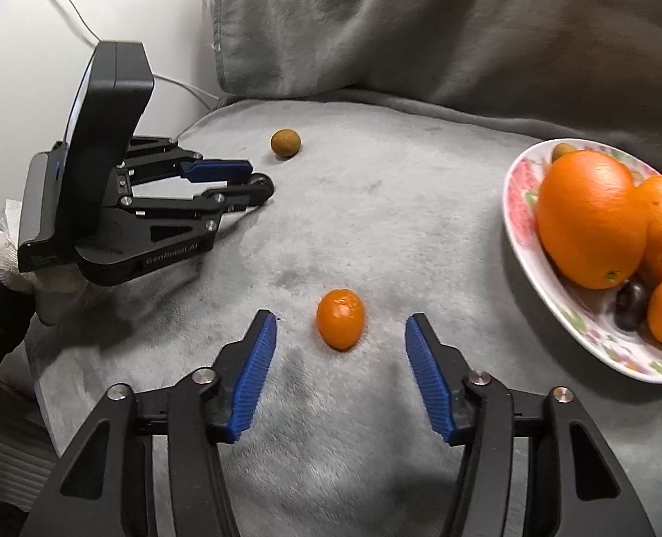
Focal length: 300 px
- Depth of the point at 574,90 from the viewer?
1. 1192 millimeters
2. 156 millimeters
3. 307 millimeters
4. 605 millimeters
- 2
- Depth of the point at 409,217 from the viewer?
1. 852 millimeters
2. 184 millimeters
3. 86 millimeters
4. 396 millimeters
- 2
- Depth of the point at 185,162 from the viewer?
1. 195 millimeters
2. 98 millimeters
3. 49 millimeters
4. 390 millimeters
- 1
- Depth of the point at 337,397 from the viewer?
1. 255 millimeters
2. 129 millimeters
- 2
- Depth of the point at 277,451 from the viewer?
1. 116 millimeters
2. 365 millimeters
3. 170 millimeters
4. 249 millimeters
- 1
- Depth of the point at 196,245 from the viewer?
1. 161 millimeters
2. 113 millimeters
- 1
